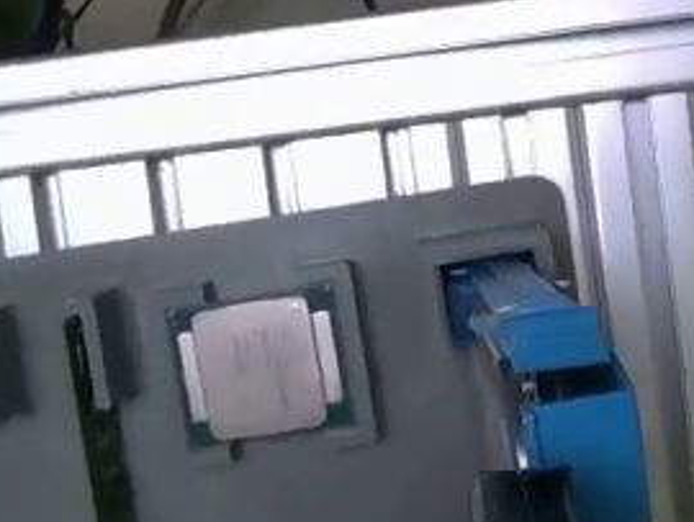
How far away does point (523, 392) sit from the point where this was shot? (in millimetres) 186 mm
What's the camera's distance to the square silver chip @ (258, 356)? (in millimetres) 322 mm
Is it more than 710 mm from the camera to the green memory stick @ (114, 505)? No
